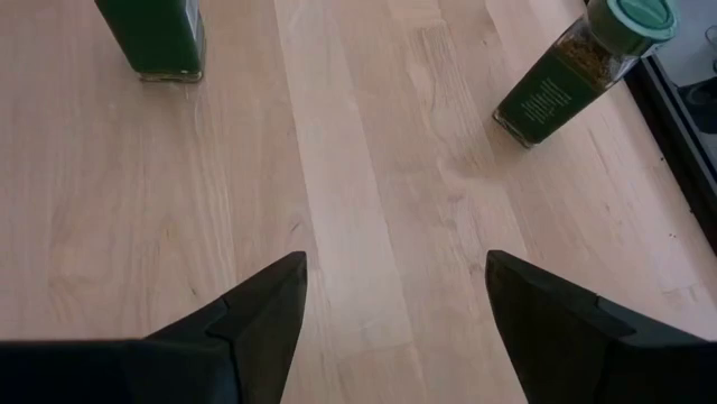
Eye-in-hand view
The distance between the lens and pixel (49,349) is 4 centimetres.
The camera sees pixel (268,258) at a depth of 21 centimetres.
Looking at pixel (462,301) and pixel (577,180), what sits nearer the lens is pixel (462,301).
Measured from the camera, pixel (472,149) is 27 centimetres away.
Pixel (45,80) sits 22 centimetres from the camera.
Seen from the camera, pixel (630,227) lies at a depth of 27 centimetres.
